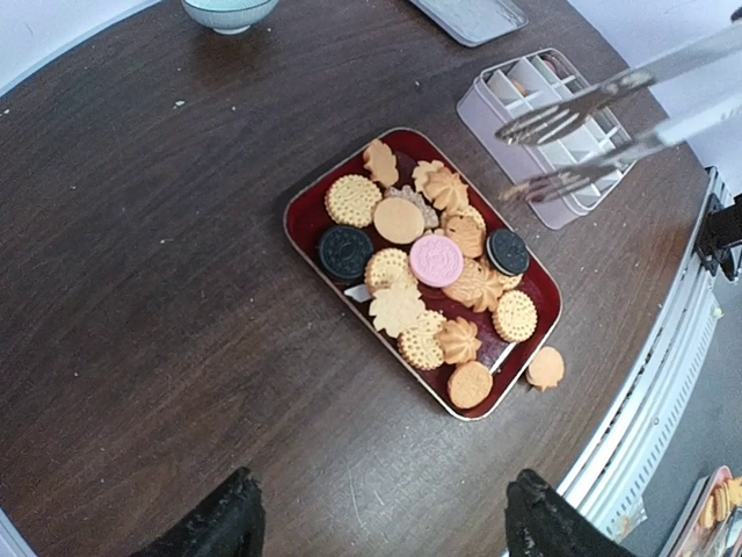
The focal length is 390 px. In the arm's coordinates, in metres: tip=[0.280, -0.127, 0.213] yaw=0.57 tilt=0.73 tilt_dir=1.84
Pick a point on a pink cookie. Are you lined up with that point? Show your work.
Pink cookie: at (436, 260)
Spot straight below the gripper: (314, 426)
Offset right in the picture ≈ 0.090 m
Offset up in the picture ≈ 0.133 m
Picture right, in the arm's axes = (cos(yaw), sin(yaw)) = (cos(0.57), sin(0.57)) = (0.842, 0.540)
Picture up, in the arm's axes = (-sin(yaw), cos(yaw)) = (-0.540, 0.842)
Move = offset right · picture right + offset up · picture up = 0.090 · (0.842, 0.540) + 0.133 · (-0.540, 0.842) = (0.004, 0.161) m
Goal = tip + move = (0.280, -0.127) + (0.004, 0.161) = (0.284, 0.034) m
Length of the move = √(0.004² + 0.161²) = 0.161 m
Lined up (within 0.02 m)? 0.161 ≥ 0.02, so no
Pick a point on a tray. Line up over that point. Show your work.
Tray: at (305, 217)
Spot straight below the gripper: (314, 426)
Offset right in the picture ≈ -0.016 m
Offset up in the picture ≈ 0.167 m
Picture right, in the arm's axes = (cos(yaw), sin(yaw)) = (cos(0.57), sin(0.57)) = (0.842, 0.540)
Picture up, in the arm's axes = (-sin(yaw), cos(yaw)) = (-0.540, 0.842)
Move = offset right · picture right + offset up · picture up = -0.016 · (0.842, 0.540) + 0.167 · (-0.540, 0.842) = (-0.104, 0.132) m
Goal = tip + move = (0.280, -0.127) + (-0.104, 0.132) = (0.176, 0.005) m
Length of the move = √((-0.104)² + 0.132²) = 0.168 m
Lined up already (within 0.02 m)? 0.168 ≥ 0.02, so no
